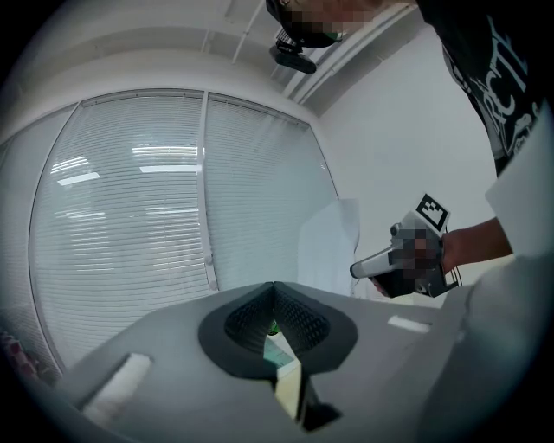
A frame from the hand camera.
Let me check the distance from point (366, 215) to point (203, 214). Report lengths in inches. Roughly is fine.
My estimate is 48 in.

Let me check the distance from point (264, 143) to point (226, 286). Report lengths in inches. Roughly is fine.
My estimate is 36 in.

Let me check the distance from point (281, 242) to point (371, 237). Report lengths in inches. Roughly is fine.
My estimate is 33 in.

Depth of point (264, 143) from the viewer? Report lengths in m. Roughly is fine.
0.83 m from the camera.

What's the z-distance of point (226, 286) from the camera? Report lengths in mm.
Depth: 522 mm.

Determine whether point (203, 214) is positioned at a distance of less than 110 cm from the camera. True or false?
true

